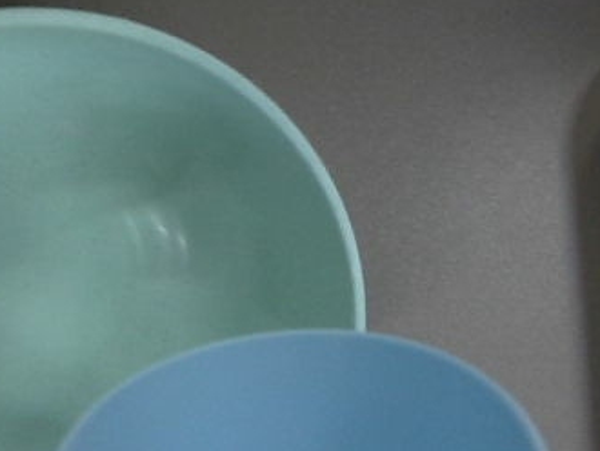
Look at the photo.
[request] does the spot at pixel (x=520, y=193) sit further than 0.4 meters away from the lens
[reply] No.
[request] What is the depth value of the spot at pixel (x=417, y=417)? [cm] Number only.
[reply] 17.8
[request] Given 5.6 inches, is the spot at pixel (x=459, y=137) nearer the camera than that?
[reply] No.
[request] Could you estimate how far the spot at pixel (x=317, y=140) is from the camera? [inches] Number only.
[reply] 9.5
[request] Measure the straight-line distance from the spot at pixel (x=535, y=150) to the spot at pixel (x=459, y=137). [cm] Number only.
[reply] 2.8
